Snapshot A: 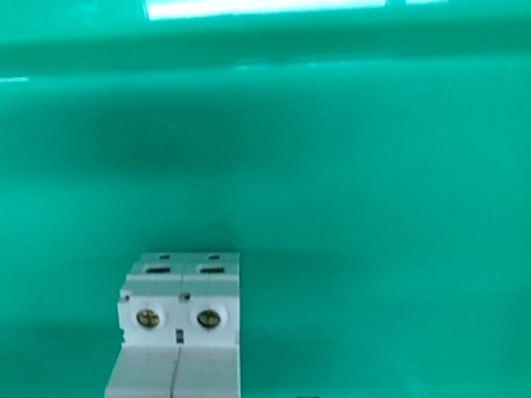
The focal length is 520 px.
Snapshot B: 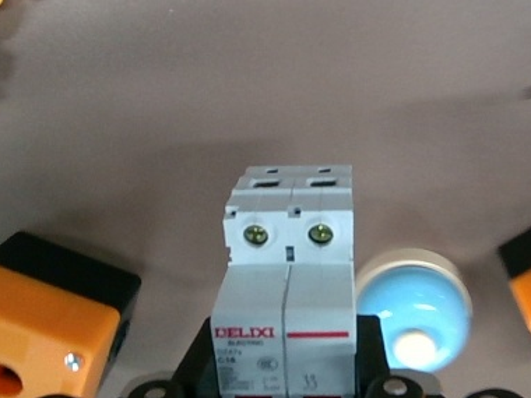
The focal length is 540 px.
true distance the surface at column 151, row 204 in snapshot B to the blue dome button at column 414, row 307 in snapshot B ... 147 millimetres
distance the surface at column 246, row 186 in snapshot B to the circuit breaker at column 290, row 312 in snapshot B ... 47 millimetres
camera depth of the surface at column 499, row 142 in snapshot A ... 183 millimetres
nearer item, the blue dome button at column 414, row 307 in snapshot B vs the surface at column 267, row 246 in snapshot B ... the surface at column 267, row 246 in snapshot B
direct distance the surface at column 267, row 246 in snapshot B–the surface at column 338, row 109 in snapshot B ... 128 millimetres
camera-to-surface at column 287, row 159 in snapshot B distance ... 277 millimetres
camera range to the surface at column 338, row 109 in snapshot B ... 261 millimetres
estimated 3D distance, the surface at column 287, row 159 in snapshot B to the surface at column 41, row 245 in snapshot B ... 147 millimetres
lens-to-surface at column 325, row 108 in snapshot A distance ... 177 millimetres
